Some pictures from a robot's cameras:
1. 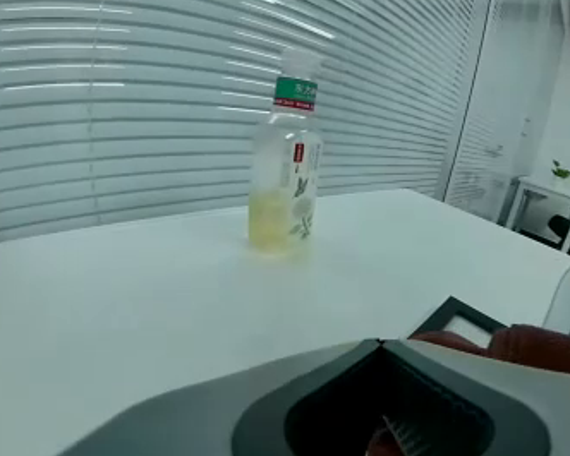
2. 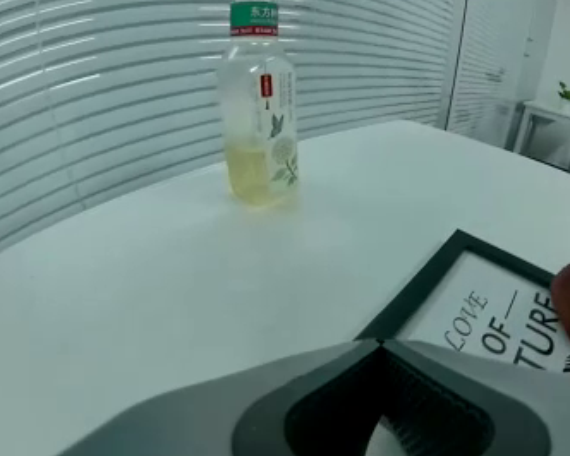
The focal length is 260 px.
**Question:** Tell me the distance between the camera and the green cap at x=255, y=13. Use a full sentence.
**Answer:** The estimated depth of the green cap at x=255, y=13 from the camera is 7.0 inches.

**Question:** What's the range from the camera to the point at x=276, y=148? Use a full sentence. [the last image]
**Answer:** Measured from the camera, the point at x=276, y=148 is 9.4 inches away.

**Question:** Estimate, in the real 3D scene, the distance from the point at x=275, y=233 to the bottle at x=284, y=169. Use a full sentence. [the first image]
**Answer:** The direct distance between the point at x=275, y=233 and the bottle at x=284, y=169 works out to 2.7 inches.

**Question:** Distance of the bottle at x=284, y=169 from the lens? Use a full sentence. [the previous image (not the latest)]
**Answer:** The bottle at x=284, y=169 lies at roughly 9.8 inches from the camera.

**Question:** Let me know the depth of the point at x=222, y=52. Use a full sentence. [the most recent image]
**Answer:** The distance between the lens and the point at x=222, y=52 is 13.1 inches.

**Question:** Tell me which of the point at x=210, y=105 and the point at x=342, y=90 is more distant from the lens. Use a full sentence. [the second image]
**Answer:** Comparing the point at x=210, y=105 with the point at x=342, y=90, the object at greater depth is the point at x=342, y=90.

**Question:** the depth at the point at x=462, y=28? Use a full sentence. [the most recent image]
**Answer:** The distance from the camera to the point at x=462, y=28 is 21.5 inches.

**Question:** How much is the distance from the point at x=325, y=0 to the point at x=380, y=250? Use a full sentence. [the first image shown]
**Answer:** The 3D distance between the point at x=325, y=0 and the point at x=380, y=250 comes to 16.5 inches.

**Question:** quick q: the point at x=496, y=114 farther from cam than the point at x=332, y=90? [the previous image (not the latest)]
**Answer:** yes

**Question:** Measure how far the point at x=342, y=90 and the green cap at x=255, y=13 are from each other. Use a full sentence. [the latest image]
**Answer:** As the crow flies, the point at x=342, y=90 to the green cap at x=255, y=13 is 13.4 inches.

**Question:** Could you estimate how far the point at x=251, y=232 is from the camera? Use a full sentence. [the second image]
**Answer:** In camera coordinates, the point at x=251, y=232 has a depth of 9.1 inches.

